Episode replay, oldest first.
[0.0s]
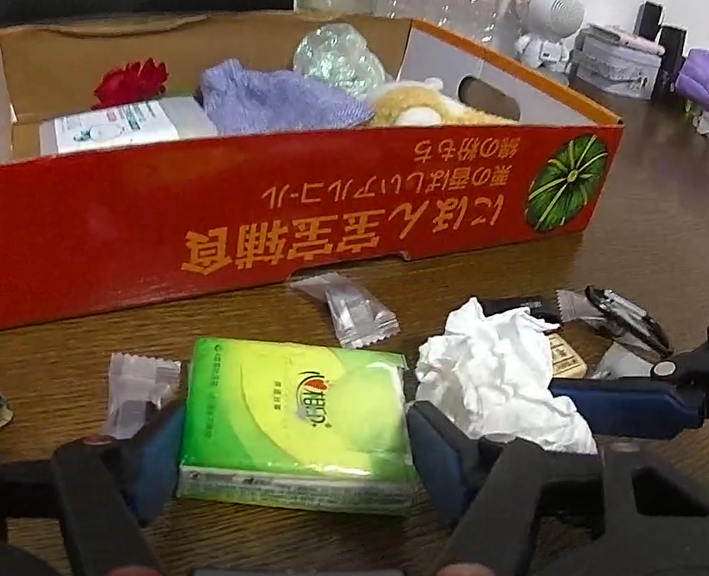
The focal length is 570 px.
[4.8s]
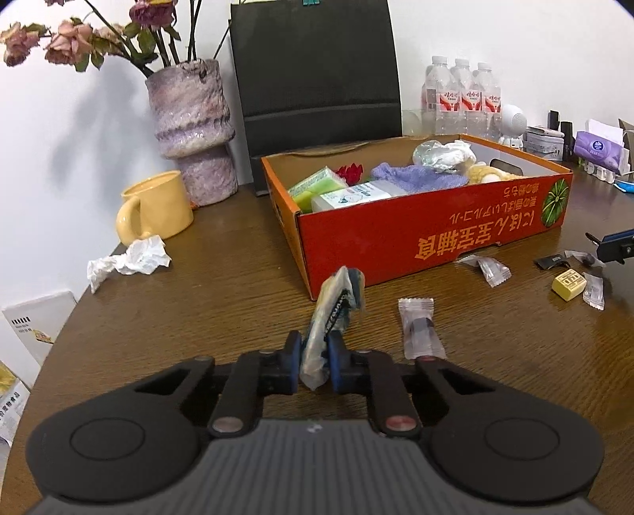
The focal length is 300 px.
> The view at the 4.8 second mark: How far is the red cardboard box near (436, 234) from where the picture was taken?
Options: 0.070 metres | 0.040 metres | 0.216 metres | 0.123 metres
0.216 metres
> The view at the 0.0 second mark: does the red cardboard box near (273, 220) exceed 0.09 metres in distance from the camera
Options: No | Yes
Yes
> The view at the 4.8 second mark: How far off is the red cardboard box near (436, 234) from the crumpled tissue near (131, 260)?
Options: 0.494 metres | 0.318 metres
0.318 metres
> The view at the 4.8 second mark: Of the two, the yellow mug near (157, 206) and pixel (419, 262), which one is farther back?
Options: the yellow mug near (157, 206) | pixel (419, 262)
the yellow mug near (157, 206)
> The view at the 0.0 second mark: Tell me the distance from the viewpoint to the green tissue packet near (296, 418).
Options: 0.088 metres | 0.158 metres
0.158 metres
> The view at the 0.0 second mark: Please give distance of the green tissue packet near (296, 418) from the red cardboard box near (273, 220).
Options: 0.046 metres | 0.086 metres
0.086 metres
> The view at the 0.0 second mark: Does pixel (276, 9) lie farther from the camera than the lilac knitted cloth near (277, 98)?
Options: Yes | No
Yes
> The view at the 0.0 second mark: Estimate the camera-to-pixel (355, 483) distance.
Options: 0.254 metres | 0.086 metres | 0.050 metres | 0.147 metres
0.147 metres
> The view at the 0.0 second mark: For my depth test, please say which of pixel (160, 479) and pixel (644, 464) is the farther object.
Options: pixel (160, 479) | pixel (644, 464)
pixel (160, 479)
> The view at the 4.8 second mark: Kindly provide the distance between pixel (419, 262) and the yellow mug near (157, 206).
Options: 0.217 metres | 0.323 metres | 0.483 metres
0.323 metres
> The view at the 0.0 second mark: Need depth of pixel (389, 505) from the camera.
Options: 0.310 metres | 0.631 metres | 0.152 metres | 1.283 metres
0.152 metres
